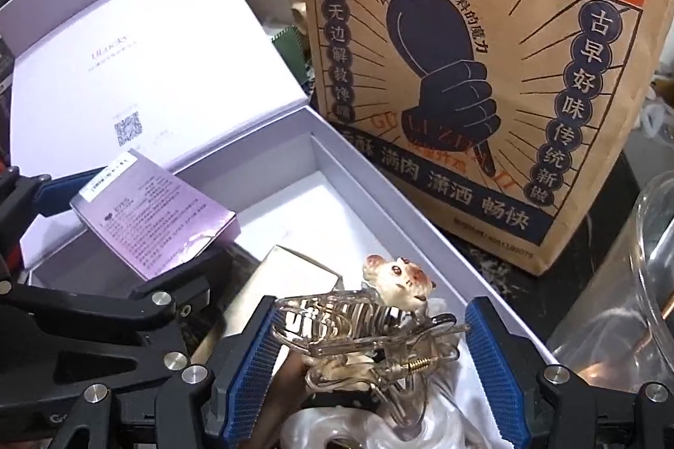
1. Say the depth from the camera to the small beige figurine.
I'd estimate 9.9 centimeters.
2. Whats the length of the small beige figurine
It comes to about 2.1 centimeters.
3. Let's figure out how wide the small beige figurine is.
Roughly 1.4 centimeters.
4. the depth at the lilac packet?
Approximately 15.0 centimeters.
